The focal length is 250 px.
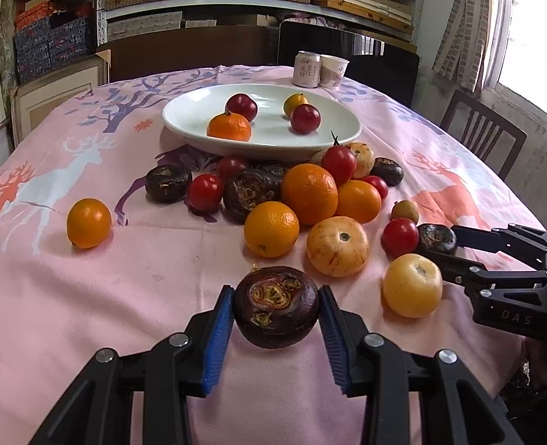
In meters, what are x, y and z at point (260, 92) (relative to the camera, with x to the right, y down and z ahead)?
(-0.022, -0.222, 0.391)

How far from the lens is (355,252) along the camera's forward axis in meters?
0.15

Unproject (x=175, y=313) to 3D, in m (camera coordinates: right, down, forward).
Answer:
(-0.057, 0.052, 0.133)

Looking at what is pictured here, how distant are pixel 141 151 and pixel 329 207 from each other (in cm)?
22.9

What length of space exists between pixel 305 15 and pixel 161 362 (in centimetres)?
160.5

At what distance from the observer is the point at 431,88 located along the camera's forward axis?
129.0 cm

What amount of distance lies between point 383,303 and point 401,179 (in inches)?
6.46

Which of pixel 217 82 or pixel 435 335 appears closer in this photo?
pixel 435 335

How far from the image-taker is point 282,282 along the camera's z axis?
112mm

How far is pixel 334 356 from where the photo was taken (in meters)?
0.08

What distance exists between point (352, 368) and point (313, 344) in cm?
6.1

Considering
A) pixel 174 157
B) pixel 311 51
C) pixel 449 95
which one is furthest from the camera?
pixel 449 95

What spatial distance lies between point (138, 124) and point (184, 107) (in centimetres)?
7.9

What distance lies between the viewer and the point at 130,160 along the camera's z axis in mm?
249

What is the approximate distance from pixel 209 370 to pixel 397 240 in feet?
0.52

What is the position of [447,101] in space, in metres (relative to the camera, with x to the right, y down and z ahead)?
(1.119, -0.797, 1.212)

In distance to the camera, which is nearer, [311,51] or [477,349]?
[477,349]

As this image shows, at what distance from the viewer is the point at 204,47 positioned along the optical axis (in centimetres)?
100.7

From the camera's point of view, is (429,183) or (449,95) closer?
(429,183)

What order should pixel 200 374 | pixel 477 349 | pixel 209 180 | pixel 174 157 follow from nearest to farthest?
pixel 200 374 < pixel 477 349 < pixel 209 180 < pixel 174 157

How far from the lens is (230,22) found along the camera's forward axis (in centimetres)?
104.4

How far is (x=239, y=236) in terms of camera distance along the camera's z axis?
18.4 cm

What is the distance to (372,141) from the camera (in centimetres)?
33.7
